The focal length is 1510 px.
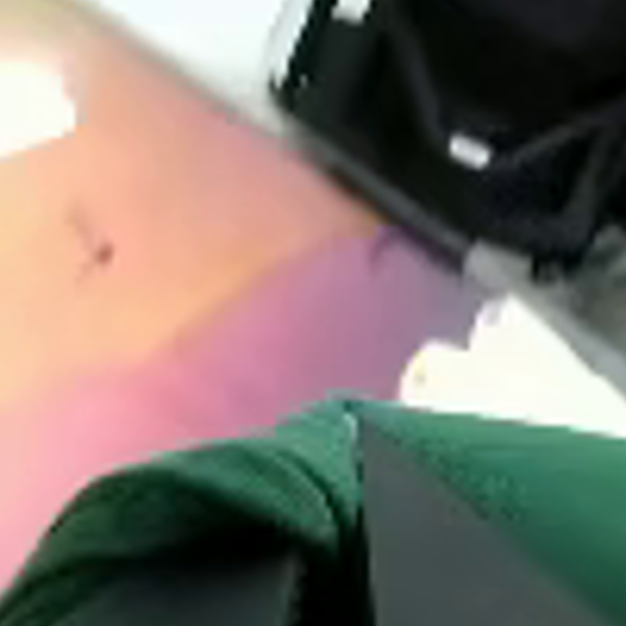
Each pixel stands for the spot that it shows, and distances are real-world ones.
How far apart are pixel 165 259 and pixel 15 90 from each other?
23.6cm

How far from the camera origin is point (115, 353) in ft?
3.55

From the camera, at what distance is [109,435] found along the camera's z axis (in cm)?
100.9

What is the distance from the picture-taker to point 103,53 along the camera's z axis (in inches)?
56.24

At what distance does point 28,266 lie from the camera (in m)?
1.12

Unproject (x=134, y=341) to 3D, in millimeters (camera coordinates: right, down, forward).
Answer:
(-130, 20, 1103)

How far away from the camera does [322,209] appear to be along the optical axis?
53.40 inches

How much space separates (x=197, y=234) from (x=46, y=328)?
0.684 ft

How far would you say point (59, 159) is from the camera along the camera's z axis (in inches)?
49.44

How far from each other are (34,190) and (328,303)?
25.5 cm

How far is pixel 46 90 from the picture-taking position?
133.5 centimetres

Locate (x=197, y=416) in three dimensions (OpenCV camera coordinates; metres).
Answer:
(-0.081, 0.072, 1.062)

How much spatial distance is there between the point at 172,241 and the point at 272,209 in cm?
12.9

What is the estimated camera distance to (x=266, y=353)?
1151 millimetres

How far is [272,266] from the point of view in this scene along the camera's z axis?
1253mm

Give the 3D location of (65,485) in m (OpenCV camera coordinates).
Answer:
(-0.157, 0.109, 0.960)
